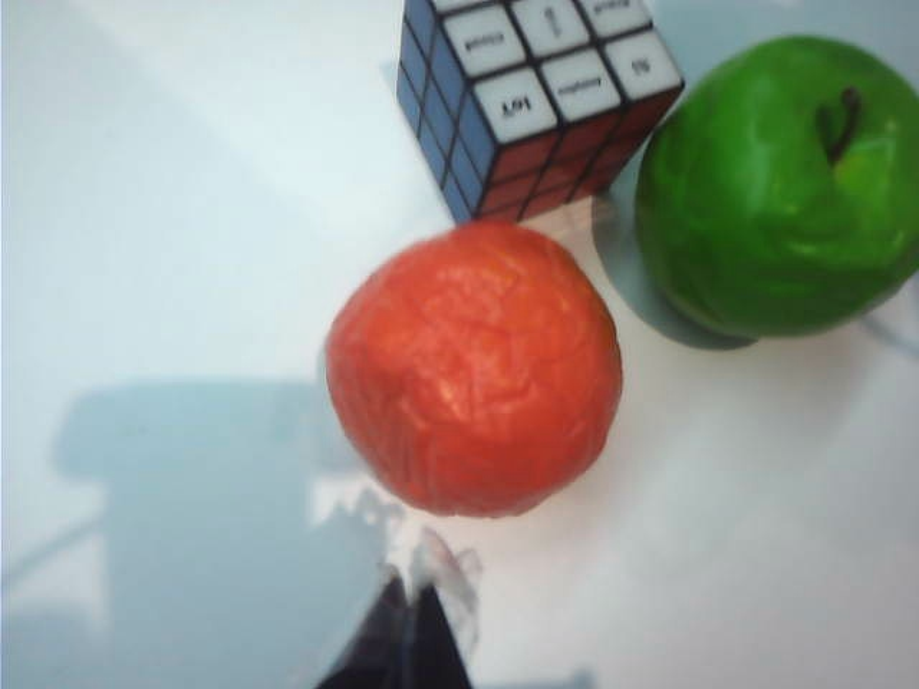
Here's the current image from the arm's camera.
If a tool must reach the green apple at (777, 204) from the side facing the orange fruit at (474, 365), is that right or left, from the camera's view?
Left.
Suppose the cube at (532, 99) gets towed away from the green apple at (777, 204). Which side of the cube at (532, 99) is at the back, left or right?
Right.
